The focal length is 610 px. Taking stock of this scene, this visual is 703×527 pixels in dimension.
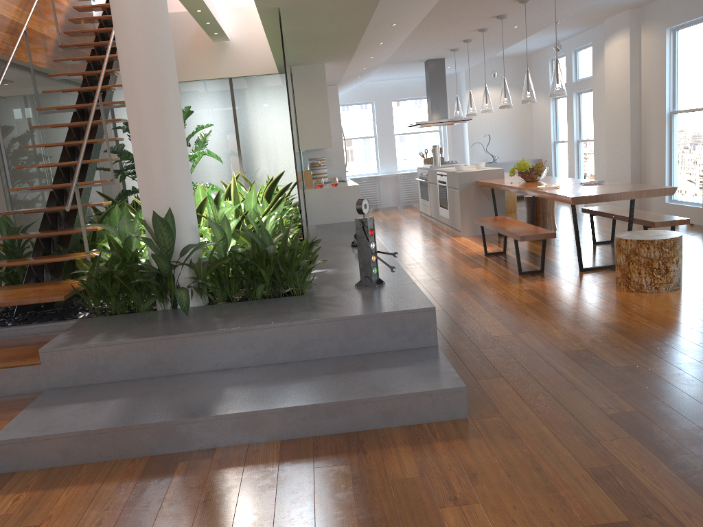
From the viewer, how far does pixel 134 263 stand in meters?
3.78

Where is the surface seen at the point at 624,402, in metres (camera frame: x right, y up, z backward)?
(1.24, -0.63, -2.77)

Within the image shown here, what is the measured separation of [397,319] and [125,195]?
429cm

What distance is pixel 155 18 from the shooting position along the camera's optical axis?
11.6 ft

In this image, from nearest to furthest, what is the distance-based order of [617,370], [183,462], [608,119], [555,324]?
[183,462]
[617,370]
[555,324]
[608,119]

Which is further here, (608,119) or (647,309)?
(608,119)

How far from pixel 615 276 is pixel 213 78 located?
529 cm

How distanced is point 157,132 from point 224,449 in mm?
1950

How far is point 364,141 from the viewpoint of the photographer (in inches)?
491

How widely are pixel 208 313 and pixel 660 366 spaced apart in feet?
8.15

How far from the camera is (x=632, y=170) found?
27.3ft

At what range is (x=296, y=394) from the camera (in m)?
2.82

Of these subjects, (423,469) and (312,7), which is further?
(312,7)

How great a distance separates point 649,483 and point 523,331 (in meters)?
1.81

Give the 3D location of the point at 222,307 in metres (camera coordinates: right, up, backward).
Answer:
(-0.79, -0.27, -3.70)

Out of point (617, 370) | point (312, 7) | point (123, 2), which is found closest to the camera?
point (617, 370)

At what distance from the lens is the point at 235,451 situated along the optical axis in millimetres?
2651

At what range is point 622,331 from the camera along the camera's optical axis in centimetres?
373

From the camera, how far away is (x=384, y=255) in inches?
195

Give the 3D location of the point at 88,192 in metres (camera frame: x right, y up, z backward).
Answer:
(-2.15, 0.58, -4.97)

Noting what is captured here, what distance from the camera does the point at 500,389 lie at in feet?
9.97

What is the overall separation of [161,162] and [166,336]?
3.61ft

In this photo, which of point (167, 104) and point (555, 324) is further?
point (555, 324)
